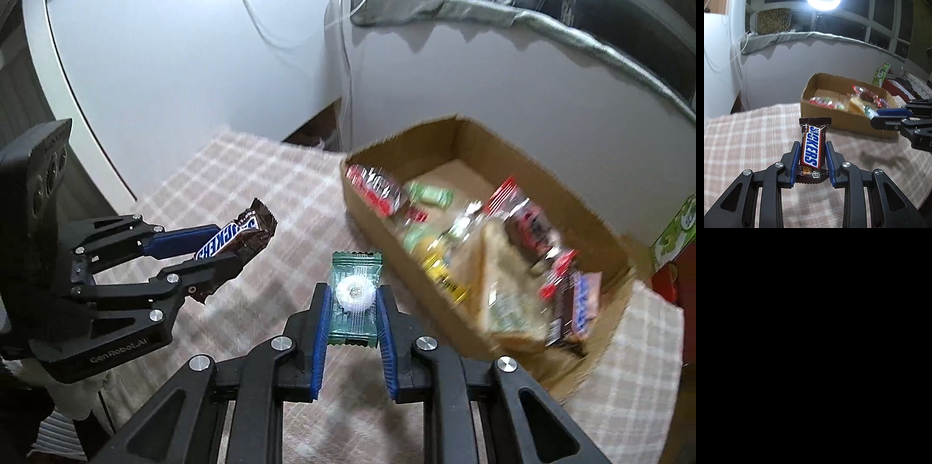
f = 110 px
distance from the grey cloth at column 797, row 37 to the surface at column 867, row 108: 23 in
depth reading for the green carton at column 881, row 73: 31 in
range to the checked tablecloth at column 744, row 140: 8 in
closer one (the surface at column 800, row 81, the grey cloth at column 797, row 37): the grey cloth at column 797, row 37
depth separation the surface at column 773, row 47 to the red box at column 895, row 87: 8 in
